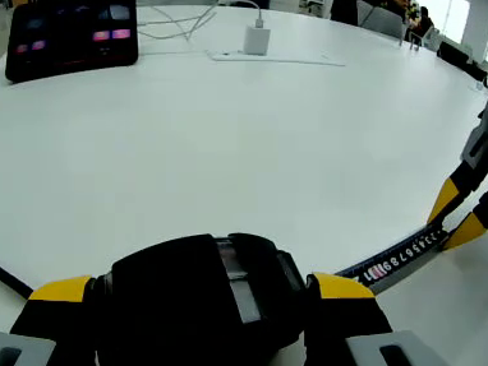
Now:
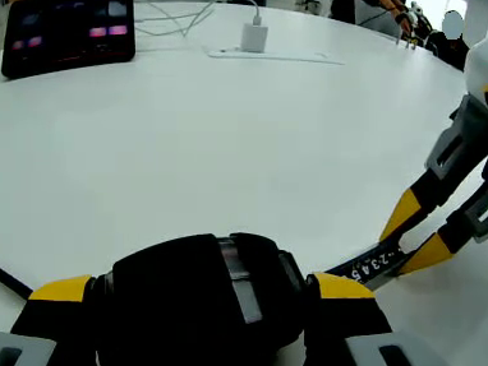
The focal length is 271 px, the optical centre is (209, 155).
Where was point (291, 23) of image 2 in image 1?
[294, 25]
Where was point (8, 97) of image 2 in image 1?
[12, 100]
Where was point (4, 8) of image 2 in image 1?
[8, 12]
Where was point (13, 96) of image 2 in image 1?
[17, 99]
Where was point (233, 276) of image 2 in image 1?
[230, 276]
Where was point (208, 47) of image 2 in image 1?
[211, 50]
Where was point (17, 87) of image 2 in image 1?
[21, 90]
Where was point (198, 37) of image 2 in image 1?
[201, 40]
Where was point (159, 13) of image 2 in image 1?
[161, 16]
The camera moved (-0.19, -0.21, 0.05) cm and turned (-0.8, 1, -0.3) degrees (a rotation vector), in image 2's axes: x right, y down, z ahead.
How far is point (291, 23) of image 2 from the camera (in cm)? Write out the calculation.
In image 1: (294, 25)
Lens distortion: too large to triangulate
Depth ≈ 79.7 cm
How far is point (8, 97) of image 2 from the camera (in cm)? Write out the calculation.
In image 1: (12, 100)
Lens distortion: too large to triangulate
Depth ≈ 30.5 cm
